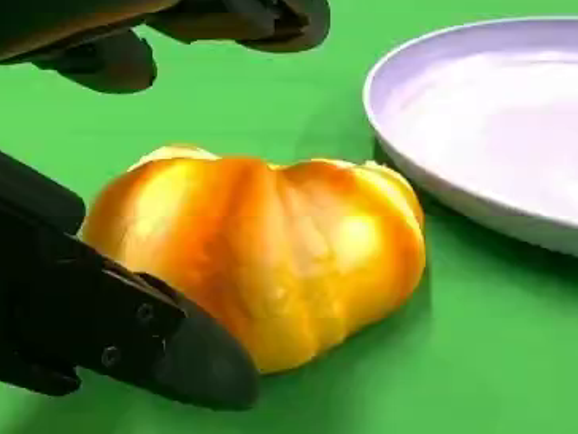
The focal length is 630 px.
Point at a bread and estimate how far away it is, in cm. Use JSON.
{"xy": [267, 255], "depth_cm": 15.4}
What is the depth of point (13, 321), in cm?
9.1
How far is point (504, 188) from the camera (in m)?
0.236
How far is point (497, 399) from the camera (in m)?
0.156
